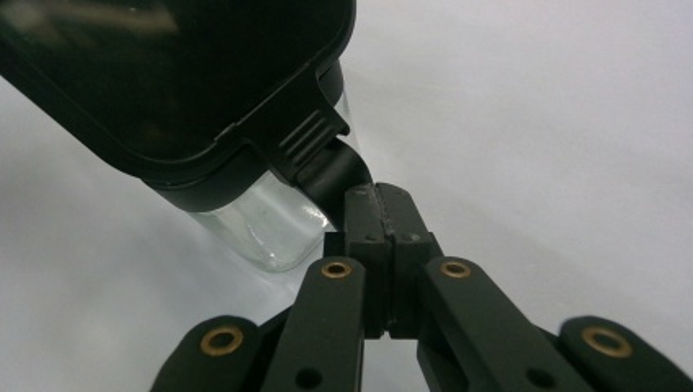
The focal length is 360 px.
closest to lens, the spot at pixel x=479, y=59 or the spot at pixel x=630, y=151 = The spot at pixel x=630, y=151
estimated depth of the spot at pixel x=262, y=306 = 6.2 inches
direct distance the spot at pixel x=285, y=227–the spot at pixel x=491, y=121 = 4.6 inches
